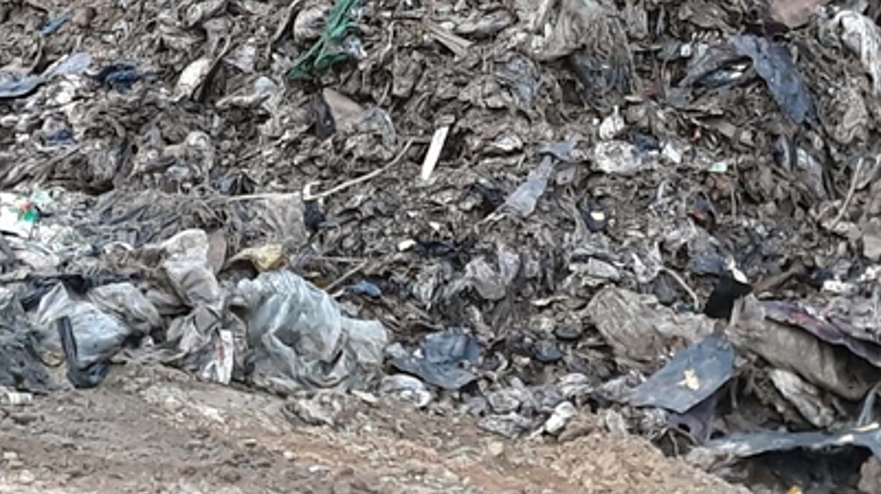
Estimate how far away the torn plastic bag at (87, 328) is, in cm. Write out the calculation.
Endpoints: (42, 295), (123, 351)
Real size ≈ 28.8 cm
Apparent size = sqrt((123 - 42)^2 + (351 - 295)^2) = 98 px
Focal length ≈ 1450 px
Depth = focal length * real size / apparent size = 1450 * 28.8 / 98 = 426.1 cm
